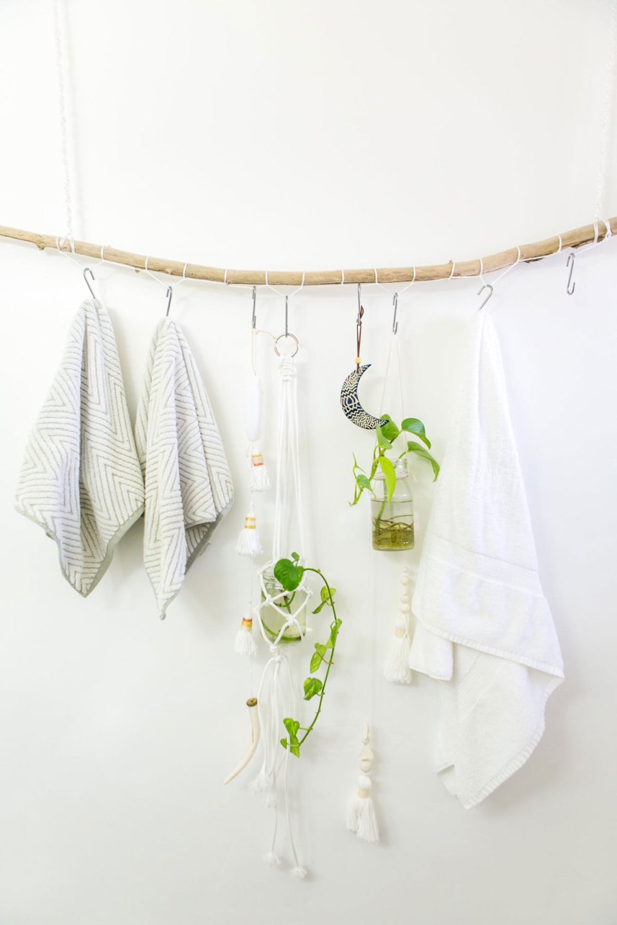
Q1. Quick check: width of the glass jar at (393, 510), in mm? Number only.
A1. 65

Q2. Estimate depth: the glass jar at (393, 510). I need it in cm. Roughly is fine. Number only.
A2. 88

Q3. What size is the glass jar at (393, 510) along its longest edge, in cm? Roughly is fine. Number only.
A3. 14

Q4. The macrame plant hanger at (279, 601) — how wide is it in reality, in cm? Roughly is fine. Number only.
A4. 8

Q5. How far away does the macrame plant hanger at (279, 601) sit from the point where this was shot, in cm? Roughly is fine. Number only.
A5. 89

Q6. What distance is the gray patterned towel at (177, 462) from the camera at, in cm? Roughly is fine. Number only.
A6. 85

